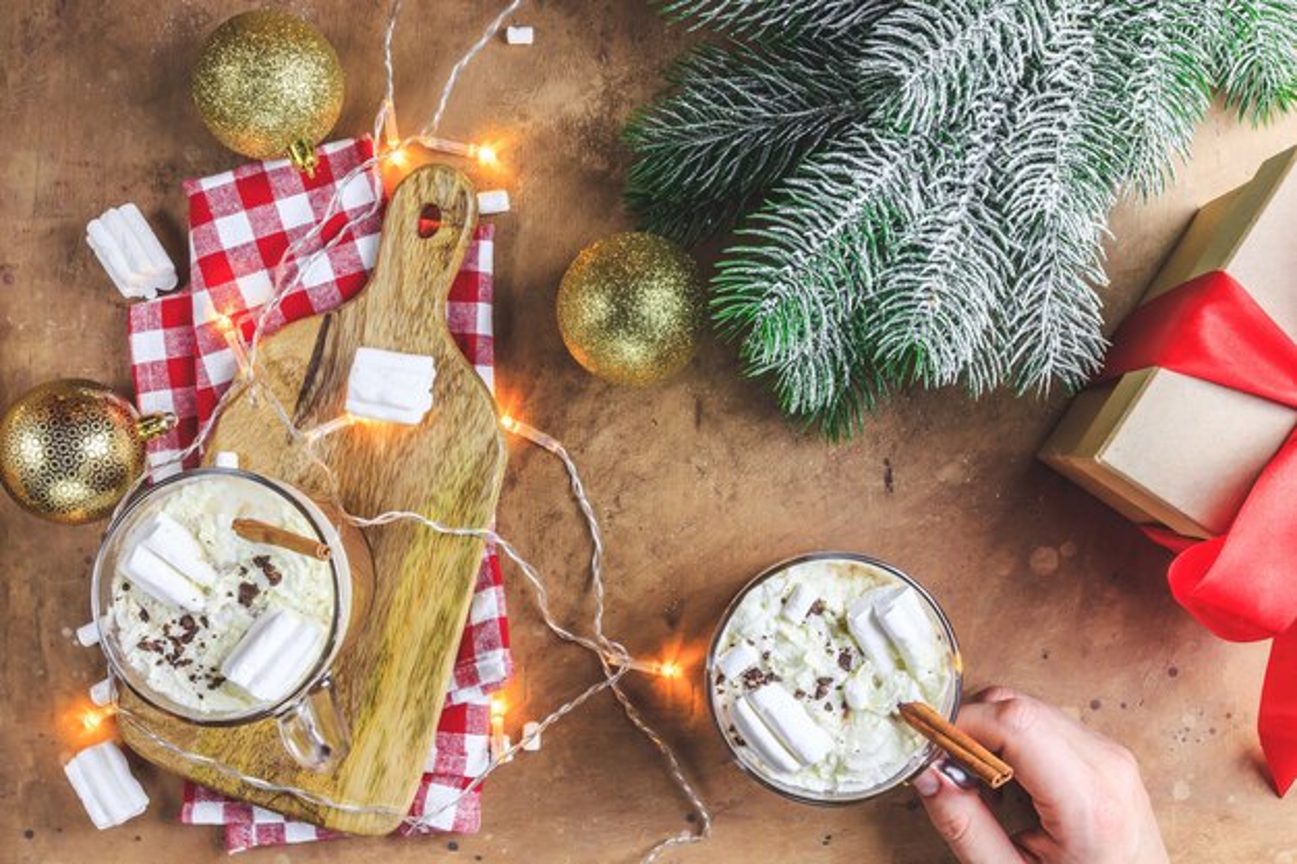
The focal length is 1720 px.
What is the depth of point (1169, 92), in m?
0.580
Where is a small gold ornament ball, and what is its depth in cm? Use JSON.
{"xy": [630, 309], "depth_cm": 63.7}
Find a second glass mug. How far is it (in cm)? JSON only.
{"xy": [315, 688], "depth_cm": 65.4}
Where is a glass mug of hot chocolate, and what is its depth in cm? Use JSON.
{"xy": [233, 606], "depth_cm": 61.7}
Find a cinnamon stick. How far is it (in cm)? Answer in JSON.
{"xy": [956, 744], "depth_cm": 61.4}
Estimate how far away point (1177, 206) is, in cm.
70.5
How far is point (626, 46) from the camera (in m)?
0.701
